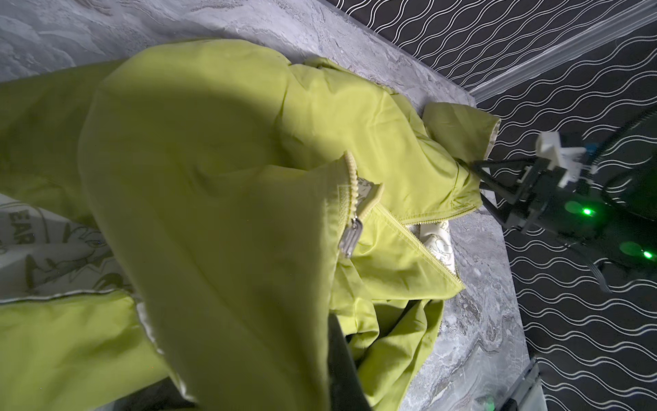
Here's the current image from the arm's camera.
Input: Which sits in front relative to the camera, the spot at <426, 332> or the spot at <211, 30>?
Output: The nearer one is the spot at <211, 30>.
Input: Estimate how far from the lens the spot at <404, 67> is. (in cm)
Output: 50.3 centimetres.
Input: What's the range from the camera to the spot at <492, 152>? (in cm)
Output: About 73.2 centimetres.
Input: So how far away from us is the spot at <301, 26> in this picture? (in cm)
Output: Approximately 34.6 centimetres.
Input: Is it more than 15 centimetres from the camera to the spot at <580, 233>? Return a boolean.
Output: True
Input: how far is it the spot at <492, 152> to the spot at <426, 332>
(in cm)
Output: It comes to 65.0 centimetres.
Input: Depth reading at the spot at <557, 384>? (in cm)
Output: Maybe 58.4 centimetres.
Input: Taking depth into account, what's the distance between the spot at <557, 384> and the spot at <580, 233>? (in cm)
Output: I'd say 57.1 centimetres.
